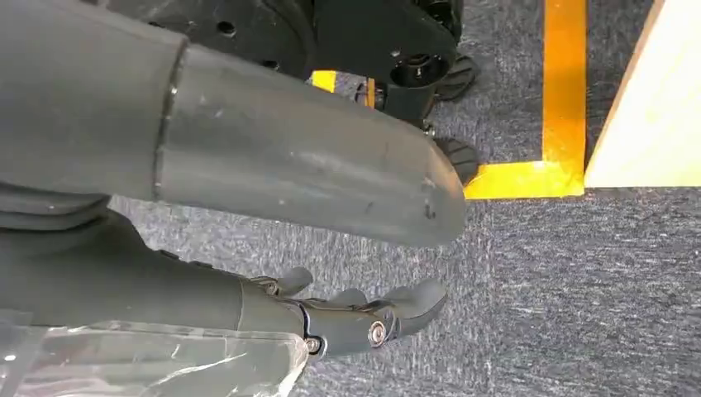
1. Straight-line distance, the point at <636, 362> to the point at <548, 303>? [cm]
Around 12.7 centimeters.
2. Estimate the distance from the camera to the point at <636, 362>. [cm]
Around 49.1 centimeters.
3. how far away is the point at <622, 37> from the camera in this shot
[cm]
Around 57.4 centimeters.
